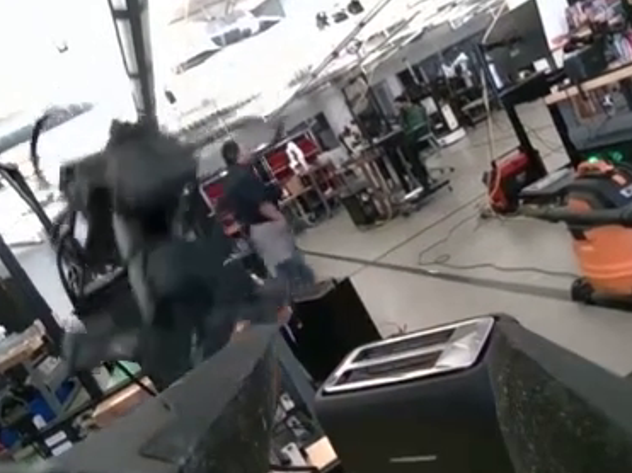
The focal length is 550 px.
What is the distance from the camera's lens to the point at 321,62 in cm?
586.6

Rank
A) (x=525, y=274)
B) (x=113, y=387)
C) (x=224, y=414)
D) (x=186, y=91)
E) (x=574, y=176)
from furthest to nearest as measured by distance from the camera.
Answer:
(x=186, y=91) > (x=525, y=274) > (x=574, y=176) > (x=113, y=387) > (x=224, y=414)

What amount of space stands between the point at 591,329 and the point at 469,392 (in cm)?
241.0

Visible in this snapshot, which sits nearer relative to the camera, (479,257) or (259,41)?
(479,257)

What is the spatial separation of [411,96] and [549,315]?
358.4 centimetres

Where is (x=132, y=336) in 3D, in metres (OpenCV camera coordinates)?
(-0.142, 0.077, 0.426)

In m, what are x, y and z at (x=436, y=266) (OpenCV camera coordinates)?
(1.048, 0.260, 4.761)

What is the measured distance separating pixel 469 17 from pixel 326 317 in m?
3.966

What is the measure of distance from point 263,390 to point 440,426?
1.637 ft

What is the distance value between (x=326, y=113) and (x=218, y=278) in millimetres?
5773

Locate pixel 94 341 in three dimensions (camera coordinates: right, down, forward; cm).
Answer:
(-16.7, 7.9, 41.6)

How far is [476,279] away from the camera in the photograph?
13.073 ft

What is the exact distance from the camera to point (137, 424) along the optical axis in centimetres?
6.4

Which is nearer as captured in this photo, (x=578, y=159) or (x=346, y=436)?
(x=346, y=436)

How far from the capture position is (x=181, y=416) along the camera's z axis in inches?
2.60

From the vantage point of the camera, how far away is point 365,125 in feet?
19.892

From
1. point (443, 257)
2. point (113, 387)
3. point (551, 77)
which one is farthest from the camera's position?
point (443, 257)

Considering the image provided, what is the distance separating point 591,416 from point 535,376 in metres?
0.015

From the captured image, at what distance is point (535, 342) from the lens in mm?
89

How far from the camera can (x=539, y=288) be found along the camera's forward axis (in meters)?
3.325

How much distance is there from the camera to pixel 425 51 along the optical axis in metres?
5.793

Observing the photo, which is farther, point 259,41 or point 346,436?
point 259,41

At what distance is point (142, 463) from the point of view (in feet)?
0.180
